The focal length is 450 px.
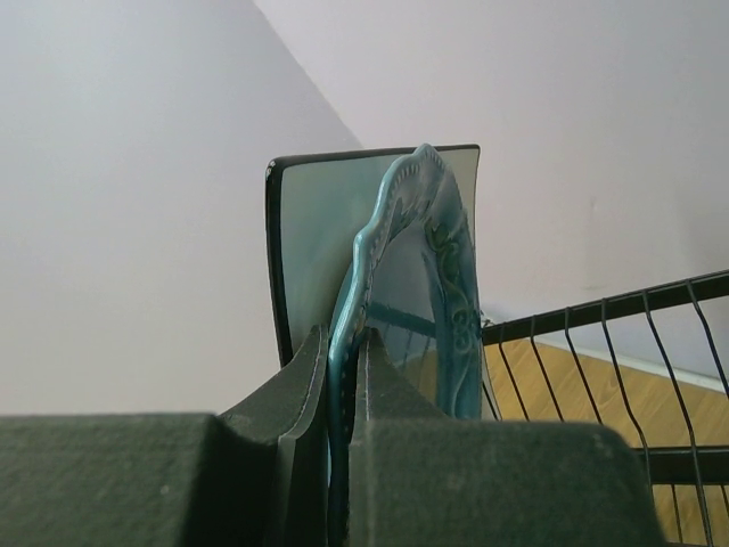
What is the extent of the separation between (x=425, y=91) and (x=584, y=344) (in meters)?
0.381

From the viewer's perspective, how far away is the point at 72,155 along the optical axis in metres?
0.519

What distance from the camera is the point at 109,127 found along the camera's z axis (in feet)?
1.749

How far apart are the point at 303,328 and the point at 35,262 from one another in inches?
20.68

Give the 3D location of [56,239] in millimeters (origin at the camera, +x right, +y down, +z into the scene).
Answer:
(-367, -46, 520)

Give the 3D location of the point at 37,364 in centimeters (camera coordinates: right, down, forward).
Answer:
(-39.1, 10.1, 52.2)

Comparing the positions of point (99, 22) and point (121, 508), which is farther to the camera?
point (99, 22)

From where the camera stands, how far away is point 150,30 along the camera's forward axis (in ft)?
1.781

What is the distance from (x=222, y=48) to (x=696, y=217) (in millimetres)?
573

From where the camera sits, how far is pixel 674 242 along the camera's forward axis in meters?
0.420

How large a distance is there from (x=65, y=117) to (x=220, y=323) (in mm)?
306

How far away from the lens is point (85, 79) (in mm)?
518

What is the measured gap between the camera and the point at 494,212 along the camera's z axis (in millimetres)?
575

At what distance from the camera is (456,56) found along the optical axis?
17.42 inches

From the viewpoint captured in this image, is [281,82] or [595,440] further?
[281,82]

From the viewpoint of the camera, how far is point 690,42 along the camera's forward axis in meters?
0.305
